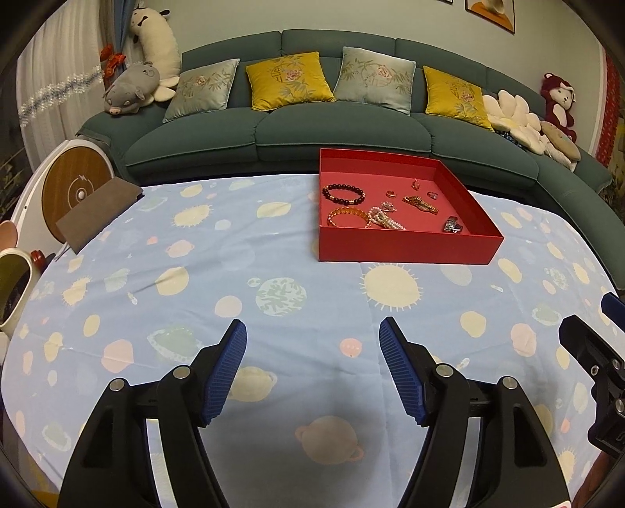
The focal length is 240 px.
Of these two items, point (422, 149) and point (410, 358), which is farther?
point (422, 149)

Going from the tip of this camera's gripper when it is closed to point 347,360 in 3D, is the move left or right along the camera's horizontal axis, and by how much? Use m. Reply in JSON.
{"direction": "right", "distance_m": 0.029}

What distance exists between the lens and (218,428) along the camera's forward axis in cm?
14.8

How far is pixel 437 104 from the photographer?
3.165ft

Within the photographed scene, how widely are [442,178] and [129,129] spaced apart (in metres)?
1.369

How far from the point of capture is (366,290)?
0.810 ft

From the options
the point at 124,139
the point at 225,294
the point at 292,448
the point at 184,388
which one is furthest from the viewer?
the point at 124,139

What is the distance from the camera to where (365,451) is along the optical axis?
13.8cm

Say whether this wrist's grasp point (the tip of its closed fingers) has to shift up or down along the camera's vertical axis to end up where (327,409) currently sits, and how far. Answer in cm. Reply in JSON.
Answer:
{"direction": "down", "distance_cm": 8.0}

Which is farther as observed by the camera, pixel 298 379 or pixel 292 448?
pixel 298 379

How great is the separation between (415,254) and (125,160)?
50.98 inches

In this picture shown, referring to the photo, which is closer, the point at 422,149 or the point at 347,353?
the point at 347,353

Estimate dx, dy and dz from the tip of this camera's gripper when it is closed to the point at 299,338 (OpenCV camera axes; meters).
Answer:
(-0.013, 0.033, 0.079)

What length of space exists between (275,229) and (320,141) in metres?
0.650

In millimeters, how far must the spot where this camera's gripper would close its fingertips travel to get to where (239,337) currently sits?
43

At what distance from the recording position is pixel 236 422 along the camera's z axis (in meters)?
0.154

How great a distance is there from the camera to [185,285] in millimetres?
250

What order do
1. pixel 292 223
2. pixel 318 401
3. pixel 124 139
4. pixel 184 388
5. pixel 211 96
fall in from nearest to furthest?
1. pixel 184 388
2. pixel 318 401
3. pixel 292 223
4. pixel 124 139
5. pixel 211 96

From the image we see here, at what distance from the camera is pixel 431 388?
68 mm

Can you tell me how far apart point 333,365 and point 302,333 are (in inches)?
1.63

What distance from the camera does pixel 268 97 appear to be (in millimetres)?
976

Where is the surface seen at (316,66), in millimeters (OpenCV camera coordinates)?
(17, -1070, 999)

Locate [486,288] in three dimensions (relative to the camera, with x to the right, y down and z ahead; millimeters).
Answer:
(213, 32, 243)

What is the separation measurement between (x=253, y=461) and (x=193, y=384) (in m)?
0.124

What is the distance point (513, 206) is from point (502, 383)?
53.2 cm

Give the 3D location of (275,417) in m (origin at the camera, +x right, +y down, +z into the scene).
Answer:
(-0.030, 0.120, 0.159)

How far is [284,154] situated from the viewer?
863 millimetres
